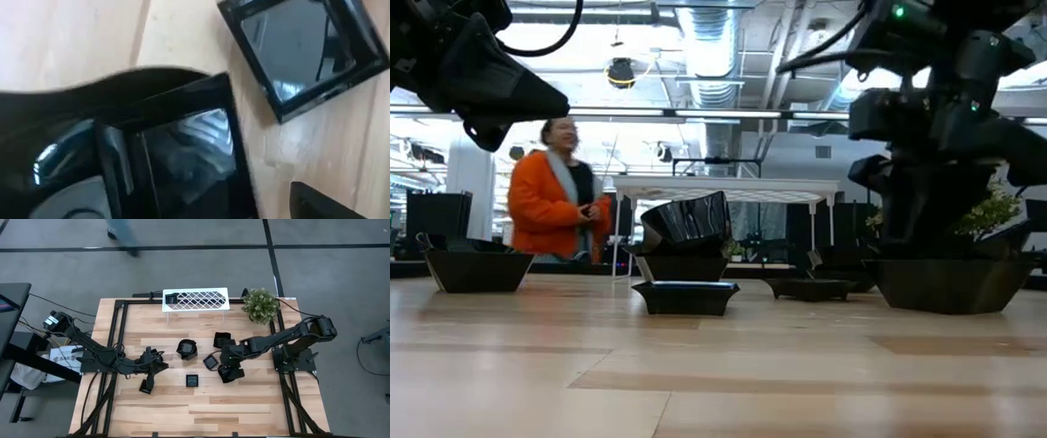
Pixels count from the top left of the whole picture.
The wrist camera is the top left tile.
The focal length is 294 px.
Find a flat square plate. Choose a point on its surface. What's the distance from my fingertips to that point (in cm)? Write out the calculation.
Where the fingertips would meet: pixel (261, 192), depth ≈ 10.9 cm
Flat square plate: pixel (305, 41), depth ≈ 14.2 cm
Ahead = object depth - fingertip depth = 14.2 - 10.9 = 3.3 cm
Right of the fingertips ≈ 2.5 cm
Down from the fingertips ≈ -6.8 cm
Straight-line distance = √(ahead² + right² + down²) = √(3.3² + 2.5² + (-6.8)²) = 8.0 cm
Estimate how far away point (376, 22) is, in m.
0.153
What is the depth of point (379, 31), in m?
0.153
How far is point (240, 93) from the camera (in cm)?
14.6
